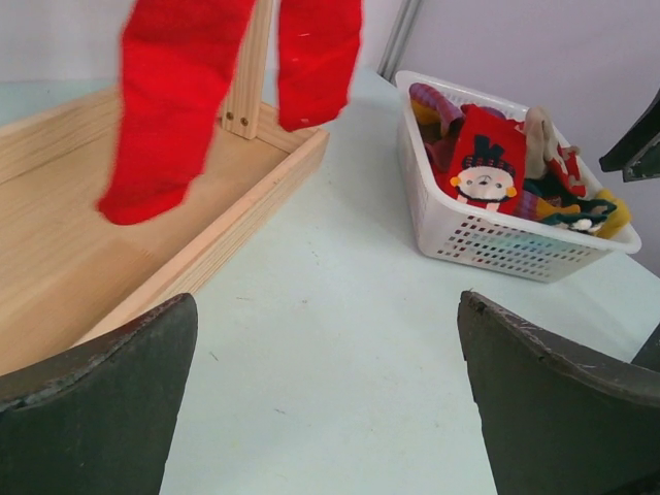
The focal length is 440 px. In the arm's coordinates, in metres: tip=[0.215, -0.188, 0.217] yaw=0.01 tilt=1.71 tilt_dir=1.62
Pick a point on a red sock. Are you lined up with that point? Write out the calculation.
Red sock: at (319, 23)
Spot straight below the gripper: below the picture
Error right in the picture ≈ -0.014 m
Error up in the picture ≈ 0.195 m
Picture right, in the arm's axes = (cos(yaw), sin(yaw)) = (cos(0.01), sin(0.01)) = (1.000, 0.010)
Picture up, in the arm's axes = (-sin(yaw), cos(yaw)) = (-0.010, 1.000)
Move = error right × picture right + error up × picture up = -0.014 × (1.000, 0.010) + 0.195 × (-0.010, 1.000) = (-0.016, 0.195) m
Target = tip + move = (0.215, -0.188) + (-0.016, 0.195) = (0.199, 0.007) m
Distance to move = √((-0.016)² + 0.195²) = 0.196 m
Lined up (within 0.02 m)? 0.196 ≥ 0.02, so no
